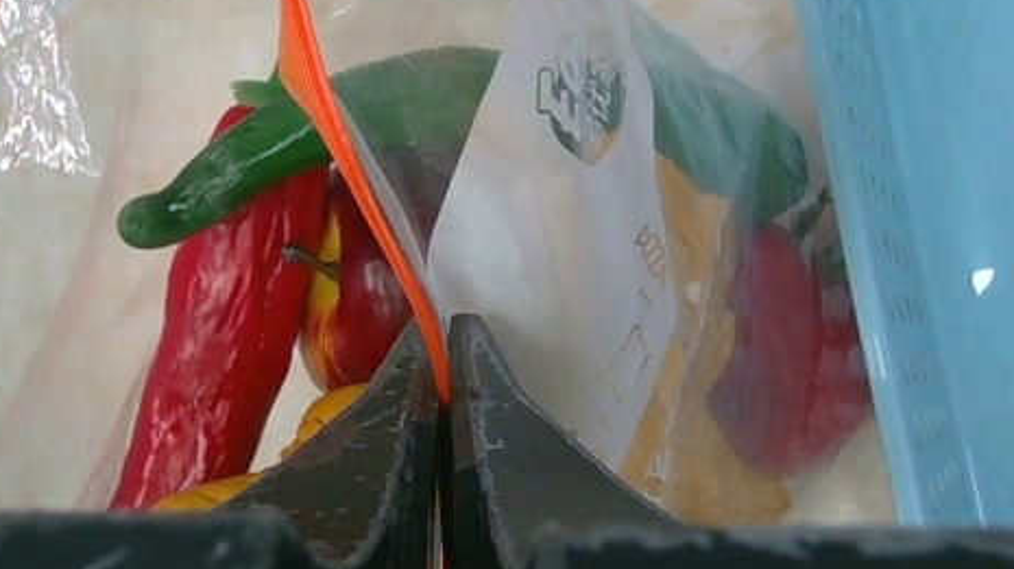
[request] How much length does the long red chili at [238, 282] have?
[reply] around 57 mm
[request] Before the grasp: does the long red chili at [238, 282] fit within a 60 mm grip aperture? Reply YES or NO.
[reply] YES
[request] Give an estimate of the distance between the long red chili at [238, 282] and the food at [360, 312].
[reply] around 24 mm
